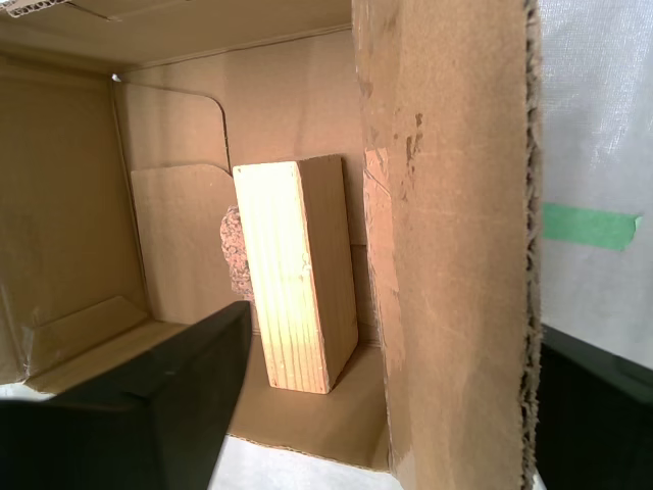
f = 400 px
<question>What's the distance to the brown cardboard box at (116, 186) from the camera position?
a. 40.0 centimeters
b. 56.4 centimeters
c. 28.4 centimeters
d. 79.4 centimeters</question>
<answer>c. 28.4 centimeters</answer>
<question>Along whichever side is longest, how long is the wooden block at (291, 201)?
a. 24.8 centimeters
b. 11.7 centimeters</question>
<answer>b. 11.7 centimeters</answer>
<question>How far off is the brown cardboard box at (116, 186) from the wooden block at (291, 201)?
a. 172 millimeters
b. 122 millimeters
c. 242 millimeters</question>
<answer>a. 172 millimeters</answer>
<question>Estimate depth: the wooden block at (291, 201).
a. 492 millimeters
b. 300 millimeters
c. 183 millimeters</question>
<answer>c. 183 millimeters</answer>
